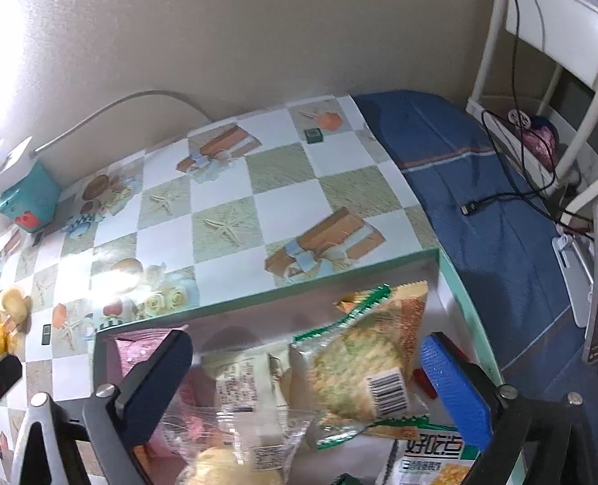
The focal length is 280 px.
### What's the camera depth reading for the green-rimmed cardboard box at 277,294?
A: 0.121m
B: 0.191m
B

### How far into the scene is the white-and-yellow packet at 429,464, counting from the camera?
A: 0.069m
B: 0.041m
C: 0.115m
C

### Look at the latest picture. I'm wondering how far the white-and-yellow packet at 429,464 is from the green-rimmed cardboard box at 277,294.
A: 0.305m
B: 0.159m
B

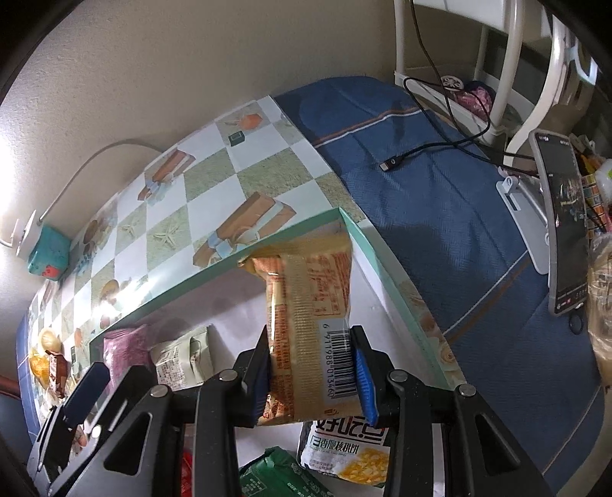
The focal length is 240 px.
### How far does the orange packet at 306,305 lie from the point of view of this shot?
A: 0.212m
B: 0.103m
B

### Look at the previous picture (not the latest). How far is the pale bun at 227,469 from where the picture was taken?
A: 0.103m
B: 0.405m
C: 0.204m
A

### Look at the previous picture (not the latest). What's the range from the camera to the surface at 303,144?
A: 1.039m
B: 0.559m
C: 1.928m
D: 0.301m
D

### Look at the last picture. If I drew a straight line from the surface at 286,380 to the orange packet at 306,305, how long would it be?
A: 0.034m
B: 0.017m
A

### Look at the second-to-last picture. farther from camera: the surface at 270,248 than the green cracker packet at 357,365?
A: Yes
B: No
A

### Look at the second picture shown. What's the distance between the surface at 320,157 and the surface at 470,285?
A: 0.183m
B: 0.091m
A

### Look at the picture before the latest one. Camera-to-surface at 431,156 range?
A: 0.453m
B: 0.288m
B

